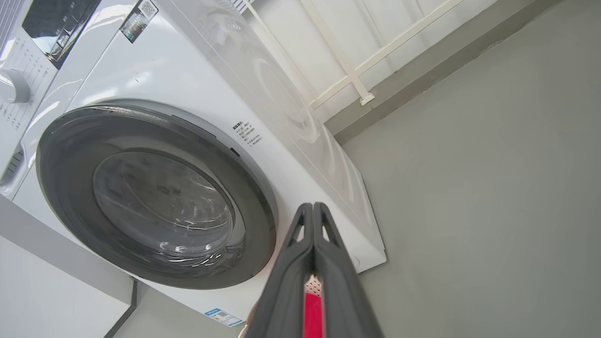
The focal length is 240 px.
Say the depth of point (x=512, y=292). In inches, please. 15.6 inches
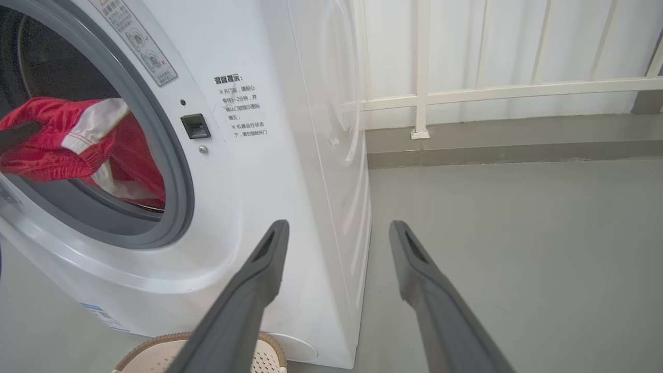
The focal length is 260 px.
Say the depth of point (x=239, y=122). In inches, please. 7.7 inches
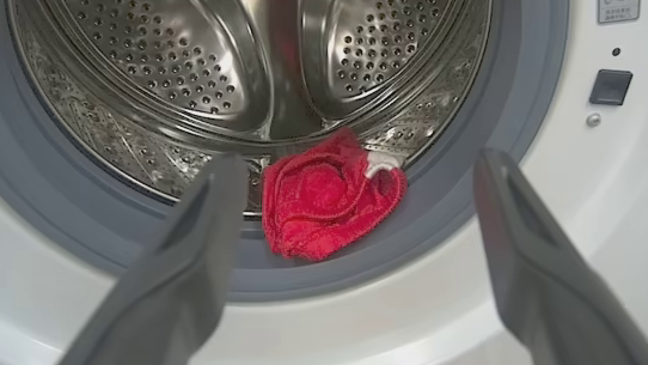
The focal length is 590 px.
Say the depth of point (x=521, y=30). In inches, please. 12.1 inches
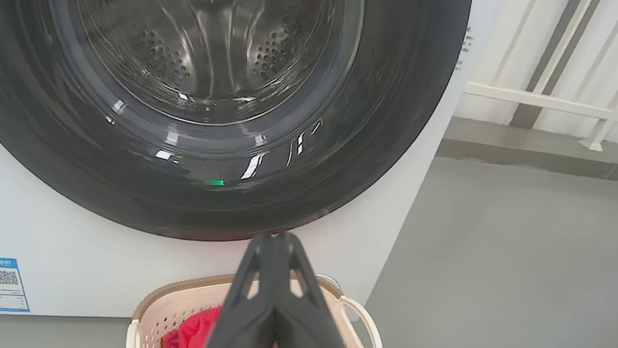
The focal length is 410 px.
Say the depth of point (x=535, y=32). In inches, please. 58.7 inches
